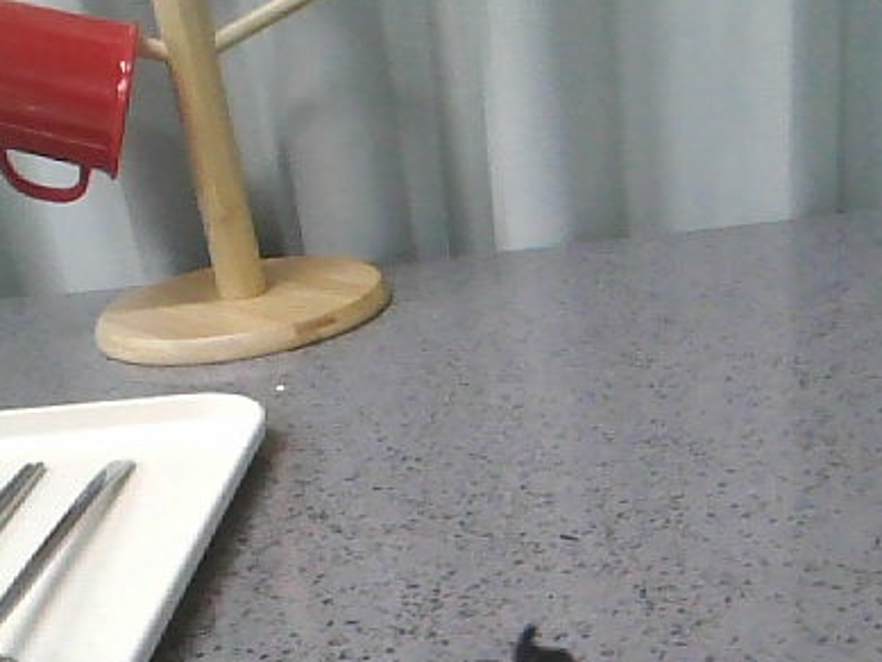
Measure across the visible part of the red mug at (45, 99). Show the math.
Actual size ≈ 6.4 cm
Edge pixels: (34, 155), (63, 13)
Size in pixels = sqrt((63 - 34)^2 + (155 - 13)^2) = 145 px
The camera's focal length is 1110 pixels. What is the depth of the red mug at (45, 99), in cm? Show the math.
Depth = focal length * actual size / size in pixels = 1110 * 6.4 / 145 = 49.0 cm
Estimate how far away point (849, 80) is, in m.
0.641
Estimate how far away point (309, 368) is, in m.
0.505
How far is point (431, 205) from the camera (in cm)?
66.5
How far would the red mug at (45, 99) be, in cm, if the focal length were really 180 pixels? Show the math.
Depth = focal length * actual size / size in pixels = 180 * 6.4 / 145 = 7.9 cm
